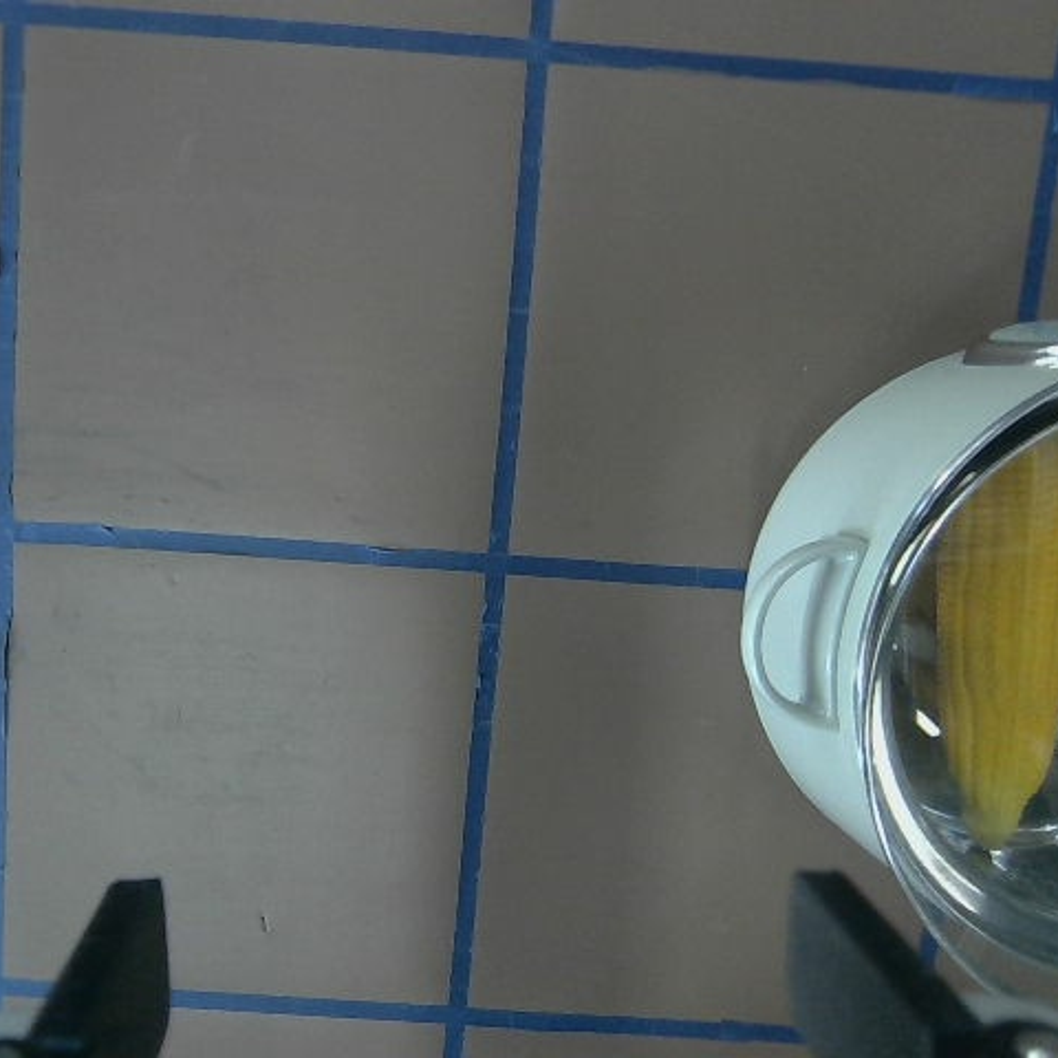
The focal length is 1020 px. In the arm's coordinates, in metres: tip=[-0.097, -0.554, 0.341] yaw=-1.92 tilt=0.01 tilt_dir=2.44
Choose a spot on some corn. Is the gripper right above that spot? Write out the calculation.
Corn: pixel (1012, 545)
Spot straight below the gripper: (418, 568)
Offset right in the image: about 0.233 m
Offset up in the image: about 0.020 m
Image right, in the arm's axes = (cos(yaw), sin(yaw)) = (cos(-1.92), sin(-1.92)) = (-0.342, -0.940)
Image up, in the arm's axes = (-sin(yaw), cos(yaw)) = (0.940, -0.342)
Move = offset right * image right + offset up * image up = 0.233 * (-0.342, -0.940) + 0.020 * (0.940, -0.342) = (-0.061, -0.226) m
Target = tip + move = (-0.097, -0.554) + (-0.061, -0.226) = (-0.158, -0.780) m
Distance to move = sqrt((-0.061)^2 + (-0.226)^2) = 0.234 m
Lined up (within 0.02 m)? 0.234 >= 0.02, so no
